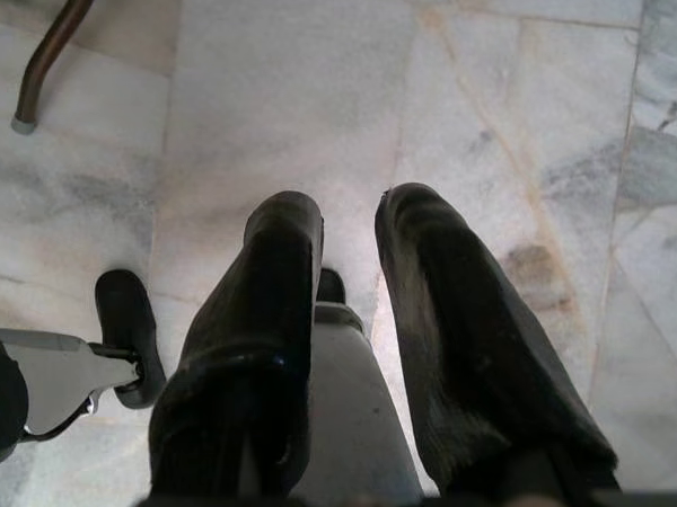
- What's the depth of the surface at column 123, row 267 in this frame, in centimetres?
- The depth is 64.4 centimetres.
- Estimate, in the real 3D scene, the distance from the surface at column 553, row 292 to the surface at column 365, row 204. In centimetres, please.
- Best guess: 30.8 centimetres.
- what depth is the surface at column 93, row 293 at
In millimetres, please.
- It's about 645 millimetres away.
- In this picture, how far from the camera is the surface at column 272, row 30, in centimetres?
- Depth: 64.2 centimetres.
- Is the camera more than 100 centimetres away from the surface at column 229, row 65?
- no
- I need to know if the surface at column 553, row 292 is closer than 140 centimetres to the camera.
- yes
